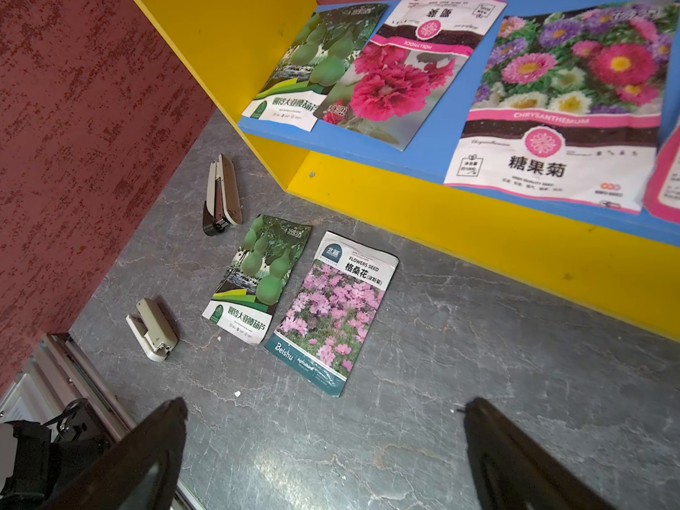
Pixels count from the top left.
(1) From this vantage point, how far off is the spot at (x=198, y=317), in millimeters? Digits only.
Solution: 441
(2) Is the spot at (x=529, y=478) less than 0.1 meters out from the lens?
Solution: Yes.
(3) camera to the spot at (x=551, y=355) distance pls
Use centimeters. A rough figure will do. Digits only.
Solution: 29
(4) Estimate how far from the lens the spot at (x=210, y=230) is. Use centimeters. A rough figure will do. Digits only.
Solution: 48
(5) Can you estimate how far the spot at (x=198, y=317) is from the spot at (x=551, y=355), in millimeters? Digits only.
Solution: 443
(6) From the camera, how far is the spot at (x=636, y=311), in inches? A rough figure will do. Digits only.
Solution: 11
